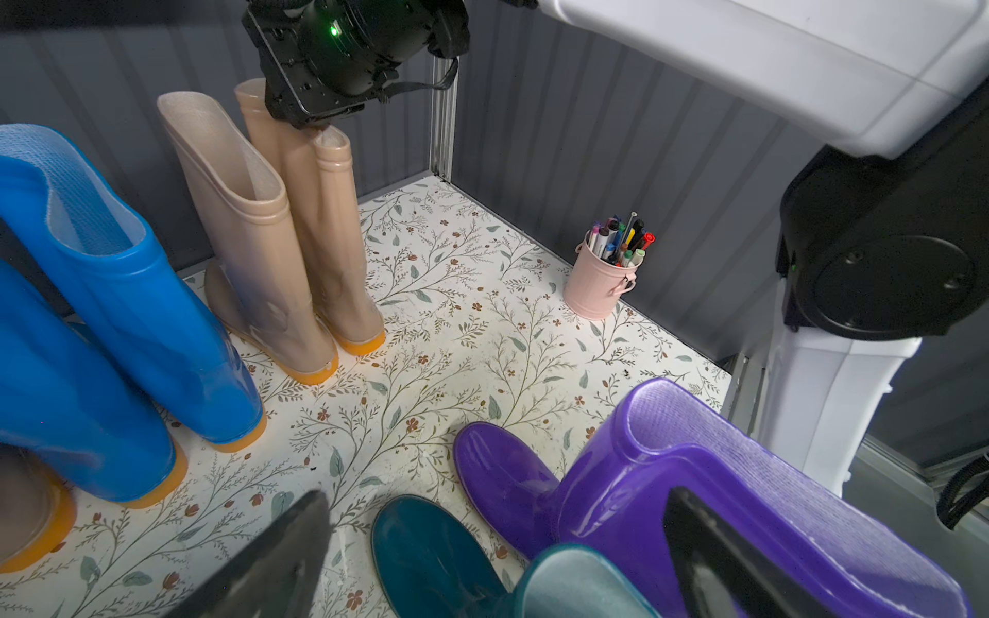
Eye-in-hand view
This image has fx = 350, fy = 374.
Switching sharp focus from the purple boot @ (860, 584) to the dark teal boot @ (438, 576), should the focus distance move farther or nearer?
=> farther
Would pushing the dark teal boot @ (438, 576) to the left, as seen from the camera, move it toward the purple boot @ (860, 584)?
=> no
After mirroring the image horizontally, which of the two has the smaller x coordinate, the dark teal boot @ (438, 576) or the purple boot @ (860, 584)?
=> the purple boot
